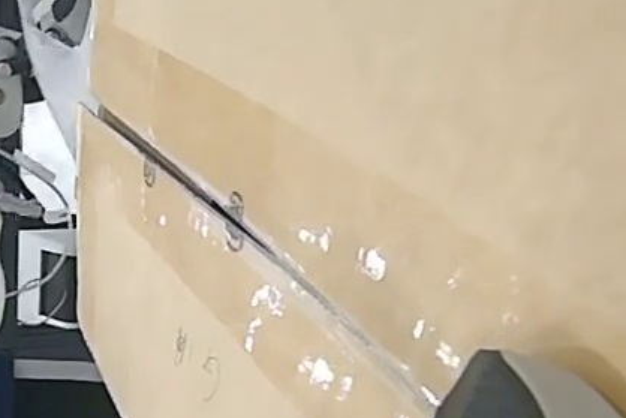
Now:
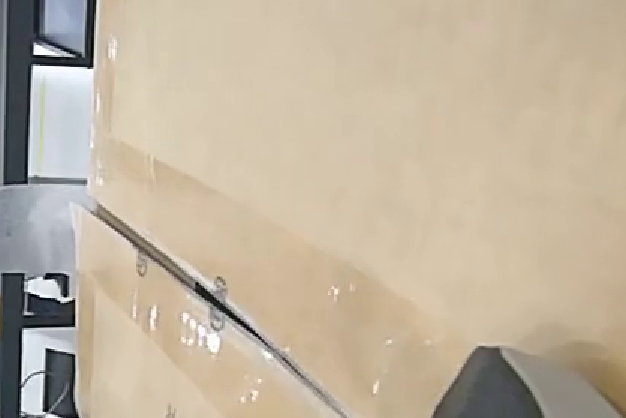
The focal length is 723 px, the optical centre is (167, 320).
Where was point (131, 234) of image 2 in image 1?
[135, 138]
